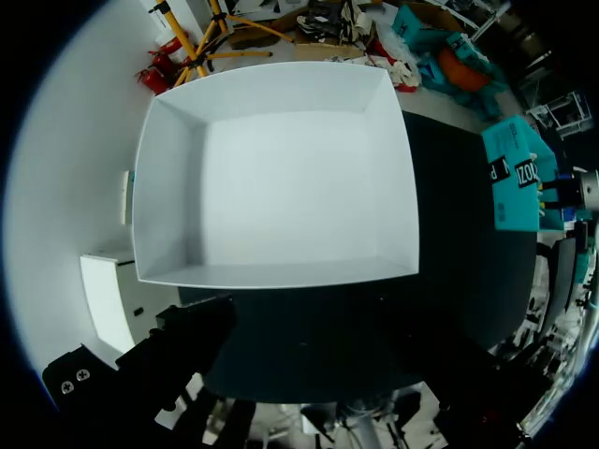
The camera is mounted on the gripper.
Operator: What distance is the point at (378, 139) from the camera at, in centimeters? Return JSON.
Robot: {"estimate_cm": 29.0}
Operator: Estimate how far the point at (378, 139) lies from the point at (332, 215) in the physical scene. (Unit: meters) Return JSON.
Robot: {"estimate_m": 0.155}
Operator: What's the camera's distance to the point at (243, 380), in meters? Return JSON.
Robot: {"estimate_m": 0.348}
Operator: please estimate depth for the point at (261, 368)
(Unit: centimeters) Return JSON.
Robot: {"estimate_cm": 34.8}
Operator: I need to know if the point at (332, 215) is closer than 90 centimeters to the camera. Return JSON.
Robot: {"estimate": true}
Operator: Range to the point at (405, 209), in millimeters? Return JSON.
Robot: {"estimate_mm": 230}
